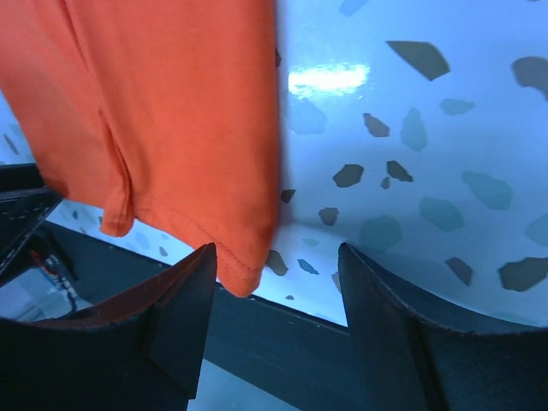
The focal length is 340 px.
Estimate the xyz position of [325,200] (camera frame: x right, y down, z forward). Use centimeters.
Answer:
(1.9, -0.4, 14.1)

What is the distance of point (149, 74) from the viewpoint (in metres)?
0.15

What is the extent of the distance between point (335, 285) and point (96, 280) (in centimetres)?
31.0

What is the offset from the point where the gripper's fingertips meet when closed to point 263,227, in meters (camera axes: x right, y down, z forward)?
(-0.007, -0.010, 0.006)

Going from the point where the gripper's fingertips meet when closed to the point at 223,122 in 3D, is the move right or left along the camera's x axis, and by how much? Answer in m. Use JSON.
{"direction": "left", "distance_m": 0.022}

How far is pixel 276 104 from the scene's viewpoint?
4.98 inches

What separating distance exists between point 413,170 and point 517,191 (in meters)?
0.03

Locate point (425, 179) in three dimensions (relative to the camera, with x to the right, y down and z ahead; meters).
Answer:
(0.048, -0.011, 0.113)

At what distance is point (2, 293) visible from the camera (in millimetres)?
667

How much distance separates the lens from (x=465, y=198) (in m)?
0.11

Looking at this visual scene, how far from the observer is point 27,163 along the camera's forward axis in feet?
0.85

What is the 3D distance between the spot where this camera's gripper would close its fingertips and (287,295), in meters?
0.06

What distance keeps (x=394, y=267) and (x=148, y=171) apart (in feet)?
0.45

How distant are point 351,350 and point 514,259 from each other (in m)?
0.10

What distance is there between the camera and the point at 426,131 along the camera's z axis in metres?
0.10

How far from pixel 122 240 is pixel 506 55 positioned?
278mm

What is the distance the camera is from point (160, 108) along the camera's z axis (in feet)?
0.51

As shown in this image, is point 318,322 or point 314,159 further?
point 318,322

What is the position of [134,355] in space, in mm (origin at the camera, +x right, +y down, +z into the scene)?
(-28, 28, 64)

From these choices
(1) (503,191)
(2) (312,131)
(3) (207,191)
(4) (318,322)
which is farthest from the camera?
(4) (318,322)

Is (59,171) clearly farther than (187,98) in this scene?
Yes

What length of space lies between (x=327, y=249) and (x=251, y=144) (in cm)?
6.0

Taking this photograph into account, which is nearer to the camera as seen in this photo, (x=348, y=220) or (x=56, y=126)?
(x=348, y=220)

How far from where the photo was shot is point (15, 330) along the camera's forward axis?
1.58 inches

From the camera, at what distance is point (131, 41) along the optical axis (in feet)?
0.47

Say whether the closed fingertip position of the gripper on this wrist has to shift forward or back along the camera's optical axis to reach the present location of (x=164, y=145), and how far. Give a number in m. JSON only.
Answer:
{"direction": "forward", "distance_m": 0.019}

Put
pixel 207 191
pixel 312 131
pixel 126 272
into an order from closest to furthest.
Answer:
pixel 312 131, pixel 207 191, pixel 126 272
